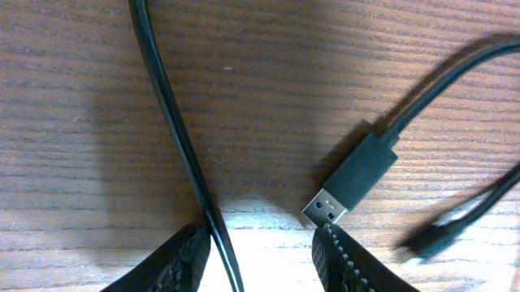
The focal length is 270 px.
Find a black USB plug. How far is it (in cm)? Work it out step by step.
Location: (366, 165)
Edge pixels: (314, 222), (393, 133)
Apparent size = sqrt((393 - 314)^2 + (222 - 133)^2) = 119 px
Real size ≈ 4.7 cm
Depth = focal length * real size / apparent size = 270 * 4.7 / 119 = 10.7 cm
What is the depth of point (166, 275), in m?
0.06
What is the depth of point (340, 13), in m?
0.09
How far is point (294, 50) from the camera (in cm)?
9.0
